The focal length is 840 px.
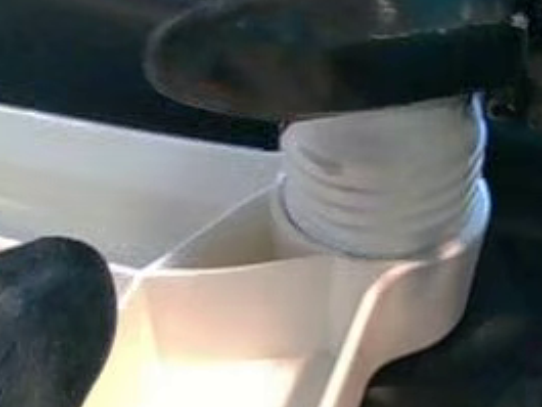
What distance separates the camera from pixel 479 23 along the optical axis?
0.437ft

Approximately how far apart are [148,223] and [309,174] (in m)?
0.062

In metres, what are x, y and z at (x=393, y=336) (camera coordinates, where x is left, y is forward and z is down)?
(-0.028, 0.188, 0.030)

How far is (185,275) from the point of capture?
179mm

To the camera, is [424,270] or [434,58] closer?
[434,58]

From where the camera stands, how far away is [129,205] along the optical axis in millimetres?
224

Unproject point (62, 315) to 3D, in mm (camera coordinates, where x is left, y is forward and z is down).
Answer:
(22, 86, 12)

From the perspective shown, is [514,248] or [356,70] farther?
[514,248]

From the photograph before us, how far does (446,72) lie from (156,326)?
0.088 m

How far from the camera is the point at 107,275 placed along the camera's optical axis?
10.0 centimetres

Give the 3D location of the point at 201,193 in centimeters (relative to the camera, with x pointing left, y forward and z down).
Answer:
(1.8, 21.5, -0.3)

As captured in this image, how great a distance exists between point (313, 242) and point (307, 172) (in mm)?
17

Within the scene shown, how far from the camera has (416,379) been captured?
19.1 centimetres

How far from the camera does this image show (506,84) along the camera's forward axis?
0.465ft

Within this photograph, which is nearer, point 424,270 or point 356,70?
point 356,70

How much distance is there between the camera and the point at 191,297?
18.2cm

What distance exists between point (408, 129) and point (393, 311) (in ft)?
0.141

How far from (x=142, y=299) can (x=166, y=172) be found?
4.6 centimetres

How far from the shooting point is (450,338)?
0.199 m

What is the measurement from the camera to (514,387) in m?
0.188

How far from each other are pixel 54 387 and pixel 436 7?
0.281ft
